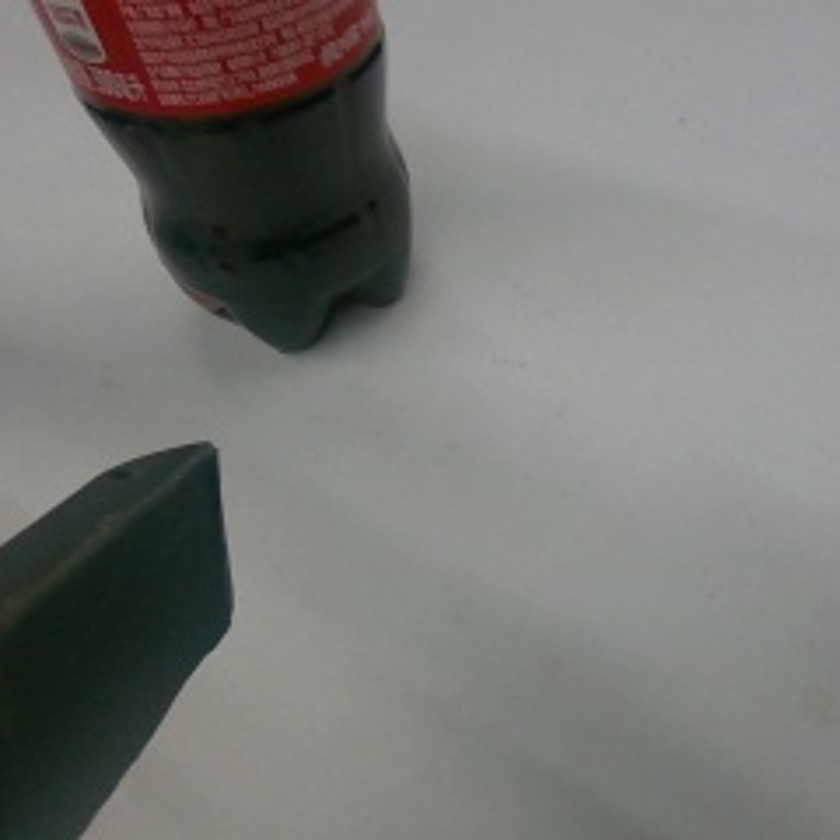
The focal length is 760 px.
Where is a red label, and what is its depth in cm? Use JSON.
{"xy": [162, 57], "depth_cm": 12.7}
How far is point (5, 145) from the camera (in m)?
0.251
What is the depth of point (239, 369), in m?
0.186
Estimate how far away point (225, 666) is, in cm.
14.1
